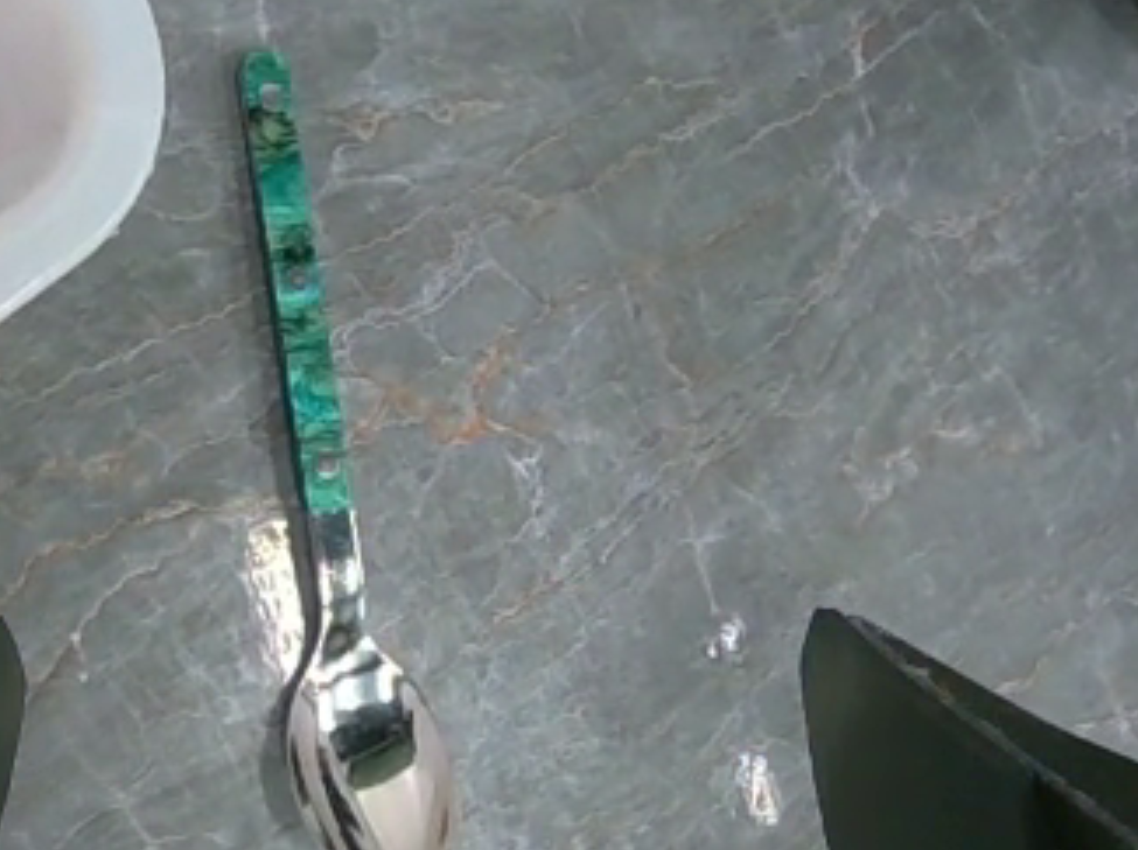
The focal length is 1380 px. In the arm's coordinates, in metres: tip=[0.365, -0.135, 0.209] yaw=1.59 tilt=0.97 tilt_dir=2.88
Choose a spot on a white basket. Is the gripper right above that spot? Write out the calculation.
White basket: pixel (33, 61)
Going straight down, the gripper lands at: (108, 585)
Offset right in the image: about -0.028 m
Offset up in the image: about 0.096 m
Image right, in the arm's axes = (cos(yaw), sin(yaw)) = (cos(1.59), sin(1.59)) = (-0.019, 1.000)
Image up, in the arm's axes = (-sin(yaw), cos(yaw)) = (-1.000, -0.019)
Move = offset right * image right + offset up * image up = -0.028 * (-0.019, 1.000) + 0.096 * (-1.000, -0.019) = (-0.095, -0.030) m
New position = tip + move = (0.365, -0.135) + (-0.095, -0.030) = (0.270, -0.165) m
Distance to move = sqrt((-0.095)^2 + (-0.030)^2) = 0.100 m
Lined up (within 0.02 m)? 0.100 >= 0.02, so no
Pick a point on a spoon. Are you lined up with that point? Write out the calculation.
Spoon: pixel (369, 753)
Going straight down, the gripper lands at: (108, 585)
Offset right in the image: about 0.058 m
Offset up in the image: about -0.040 m
Image right, in the arm's axes = (cos(yaw), sin(yaw)) = (cos(1.59), sin(1.59)) = (-0.019, 1.000)
Image up, in the arm's axes = (-sin(yaw), cos(yaw)) = (-1.000, -0.019)
Move = offset right * image right + offset up * image up = 0.058 * (-0.019, 1.000) + (-0.040) * (-1.000, -0.019) = (0.039, 0.059) m
New position = tip + move = (0.365, -0.135) + (0.039, 0.059) = (0.404, -0.076) m
Distance to move = sqrt(0.039^2 + 0.059^2) = 0.071 m
Lined up (within 0.02 m)? 0.071 >= 0.02, so no
